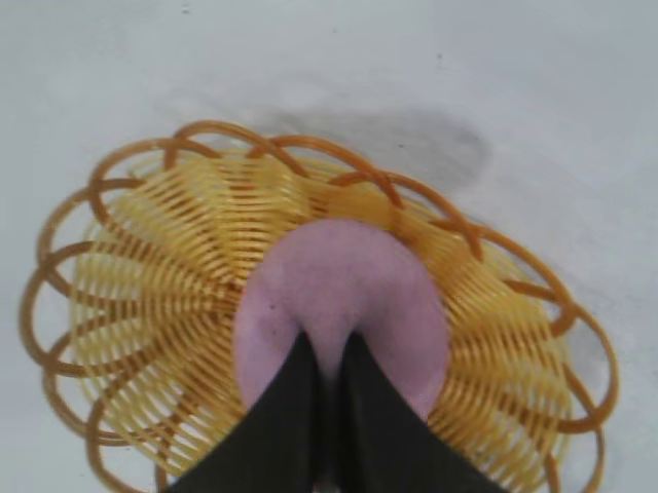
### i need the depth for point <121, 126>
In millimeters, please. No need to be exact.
206mm

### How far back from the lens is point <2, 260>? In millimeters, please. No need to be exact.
212mm

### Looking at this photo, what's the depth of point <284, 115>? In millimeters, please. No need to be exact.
202mm

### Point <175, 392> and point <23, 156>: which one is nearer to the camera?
Point <175, 392>

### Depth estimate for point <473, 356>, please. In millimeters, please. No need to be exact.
177mm

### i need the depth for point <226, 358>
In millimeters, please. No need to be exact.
188mm

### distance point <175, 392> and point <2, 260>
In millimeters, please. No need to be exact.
94mm

